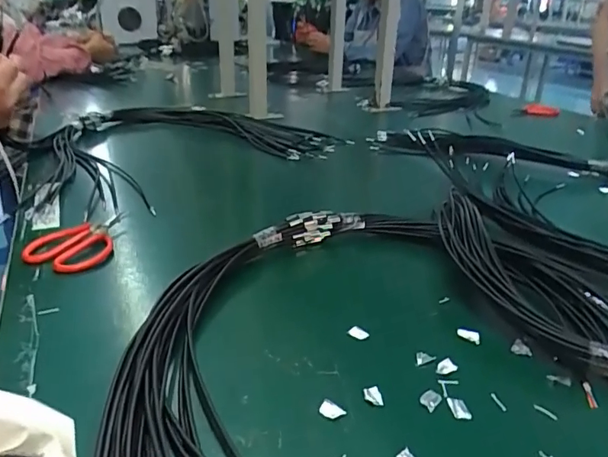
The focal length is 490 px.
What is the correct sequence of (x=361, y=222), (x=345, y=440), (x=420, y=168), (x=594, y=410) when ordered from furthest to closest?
1. (x=420, y=168)
2. (x=361, y=222)
3. (x=594, y=410)
4. (x=345, y=440)

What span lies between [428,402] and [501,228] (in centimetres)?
33.0

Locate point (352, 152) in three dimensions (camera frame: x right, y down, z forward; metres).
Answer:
(0.091, -0.142, 0.924)

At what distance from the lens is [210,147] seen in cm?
100.4

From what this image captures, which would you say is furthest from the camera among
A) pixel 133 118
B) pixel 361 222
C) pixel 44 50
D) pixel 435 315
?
pixel 44 50

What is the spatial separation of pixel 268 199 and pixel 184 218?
0.262 m

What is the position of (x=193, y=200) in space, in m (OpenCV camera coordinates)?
(-0.268, -0.068, 1.196)

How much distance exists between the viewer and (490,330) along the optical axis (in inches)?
16.36

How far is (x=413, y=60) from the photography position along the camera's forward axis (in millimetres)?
2284

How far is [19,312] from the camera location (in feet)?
1.379

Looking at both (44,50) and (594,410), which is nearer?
(594,410)

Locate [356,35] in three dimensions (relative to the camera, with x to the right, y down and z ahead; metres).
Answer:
(0.253, -0.928, 2.374)

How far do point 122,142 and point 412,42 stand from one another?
5.088ft

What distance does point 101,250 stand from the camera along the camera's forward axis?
1.699ft

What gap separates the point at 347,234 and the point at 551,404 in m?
0.276

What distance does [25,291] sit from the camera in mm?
443

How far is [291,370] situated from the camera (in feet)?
1.181

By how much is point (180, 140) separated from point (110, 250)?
1.792 feet

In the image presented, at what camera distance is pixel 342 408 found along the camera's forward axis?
1.080 feet

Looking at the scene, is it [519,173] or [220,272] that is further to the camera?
[519,173]

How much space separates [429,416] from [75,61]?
175.5cm

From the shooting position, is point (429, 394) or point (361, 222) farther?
point (361, 222)

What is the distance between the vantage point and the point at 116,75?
1.792 metres
